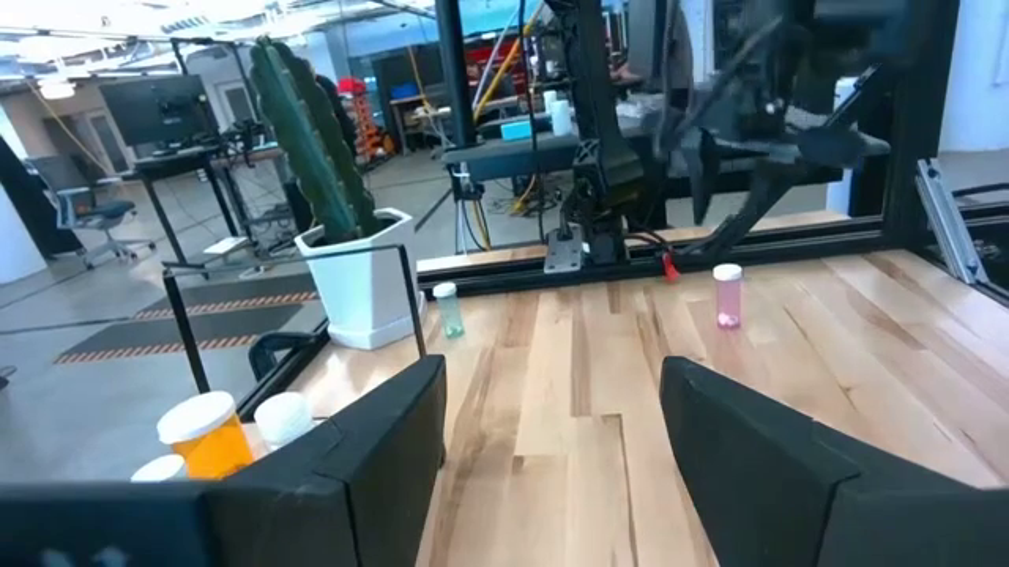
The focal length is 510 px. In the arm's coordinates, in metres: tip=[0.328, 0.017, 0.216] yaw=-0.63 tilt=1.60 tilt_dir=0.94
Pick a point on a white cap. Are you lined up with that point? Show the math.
White cap: at (201, 415)
Where the gripper would land if lowered straight down: below the picture
Offset right in the picture: about -0.229 m
Offset up in the picture: about 0.186 m
Picture right, in the arm's axes = (cos(yaw), sin(yaw)) = (cos(-0.63), sin(-0.63)) = (0.808, -0.589)
Picture up, in the arm's axes = (-sin(yaw), cos(yaw)) = (0.589, 0.808)
Move = offset right * picture right + offset up * picture up = -0.229 * (0.808, -0.589) + 0.186 * (0.589, 0.808) = (-0.075, 0.285) m
New position = tip + move = (0.328, 0.017) + (-0.075, 0.285) = (0.253, 0.302) m
Length of the move = sqrt((-0.075)^2 + 0.285^2) = 0.295 m
Lined up (within 0.02 m)? 0.295 >= 0.02, so no
